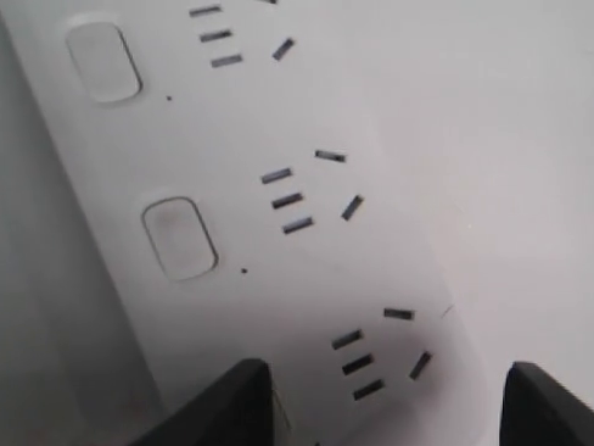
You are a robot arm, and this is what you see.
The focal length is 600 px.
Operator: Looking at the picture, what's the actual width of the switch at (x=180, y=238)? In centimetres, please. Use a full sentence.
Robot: In reality, the switch at (x=180, y=238) is 1 cm wide.
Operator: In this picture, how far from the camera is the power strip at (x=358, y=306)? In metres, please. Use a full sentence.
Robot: Looking through the camera, the power strip at (x=358, y=306) is about 0.14 m away.
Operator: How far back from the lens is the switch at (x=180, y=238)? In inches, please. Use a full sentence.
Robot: The range from the camera to the switch at (x=180, y=238) is 5 in.
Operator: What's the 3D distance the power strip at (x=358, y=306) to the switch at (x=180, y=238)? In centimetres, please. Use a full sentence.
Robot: The direct distance between the power strip at (x=358, y=306) and the switch at (x=180, y=238) works out to 4 cm.
